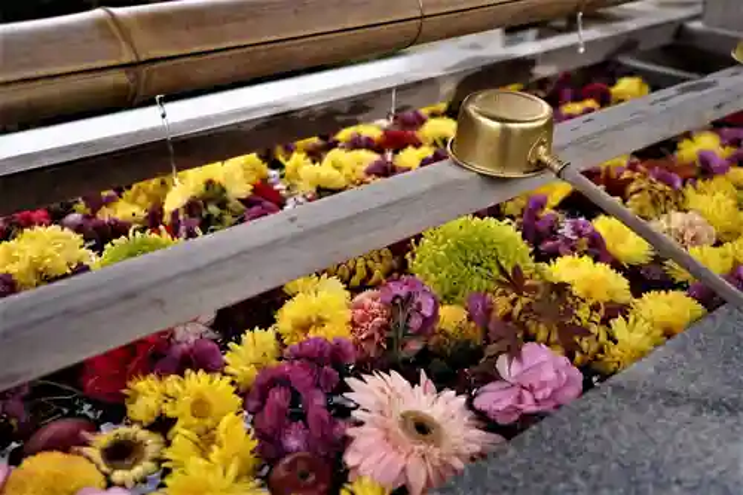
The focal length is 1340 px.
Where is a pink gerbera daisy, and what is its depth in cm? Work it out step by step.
Pixel: (410, 433)
Edge pixels: (354, 418), (488, 449)
Size in pixels = √((488 − 354)² + (449 − 418)²) = 138 px
True size ≈ 8.6 cm
Distance from the camera = focal length × true size / size in pixels = 1340 × 8.6 / 138 = 83.5 cm
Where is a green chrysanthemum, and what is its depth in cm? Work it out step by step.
Pixel: (468, 256)
Edge pixels: (412, 268), (528, 246)
Size in pixels = √((528 − 412)² + (268 − 246)²) = 118 px
True size ≈ 9.0 cm
Distance from the camera = focal length × true size / size in pixels = 1340 × 9.0 / 118 = 102.2 cm
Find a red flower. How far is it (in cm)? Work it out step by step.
Pixel: (121, 367)
Edge pixels: (83, 391), (168, 336)
Size in pixels = √((168 − 83)² + (391 − 336)²) = 101 px
True size ≈ 6.9 cm
Distance from the camera = focal length × true size / size in pixels = 1340 × 6.9 / 101 = 91.5 cm
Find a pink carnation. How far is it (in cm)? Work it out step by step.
Pixel: (529, 384)
Edge pixels: (474, 406), (575, 367)
Size in pixels = √((575 − 474)² + (406 − 367)²) = 108 px
True size ≈ 7.1 cm
Distance from the camera = focal length × true size / size in pixels = 1340 × 7.1 / 108 = 88.1 cm
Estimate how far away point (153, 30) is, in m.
0.837
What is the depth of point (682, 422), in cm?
83.2
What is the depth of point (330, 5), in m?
0.919
